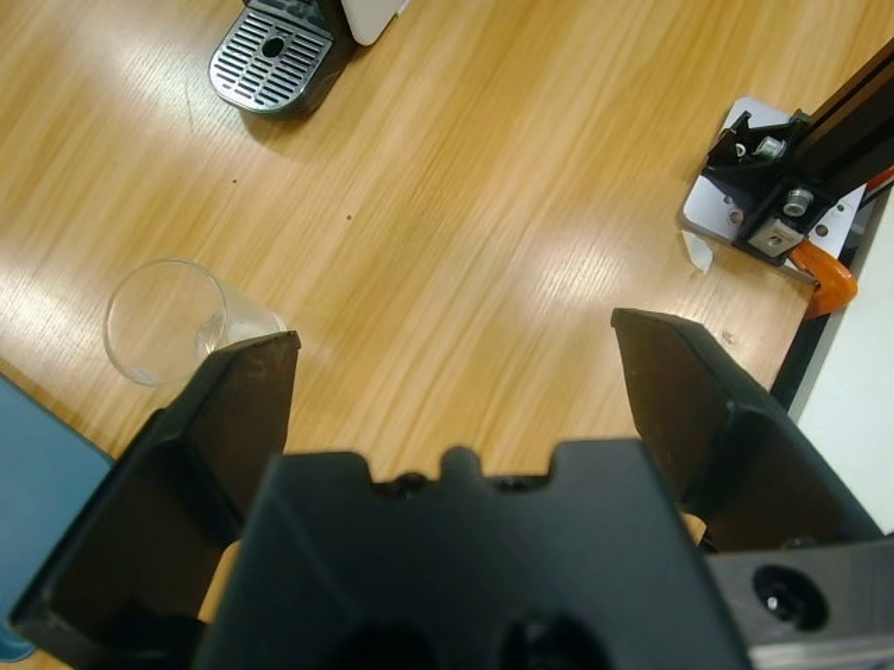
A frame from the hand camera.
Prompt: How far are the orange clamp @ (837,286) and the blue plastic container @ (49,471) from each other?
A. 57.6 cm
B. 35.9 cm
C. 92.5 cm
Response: A

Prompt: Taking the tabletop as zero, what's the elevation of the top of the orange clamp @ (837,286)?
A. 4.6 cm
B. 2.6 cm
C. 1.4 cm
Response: B

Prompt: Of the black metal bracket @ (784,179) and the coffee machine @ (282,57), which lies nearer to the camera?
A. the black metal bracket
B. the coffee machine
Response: A

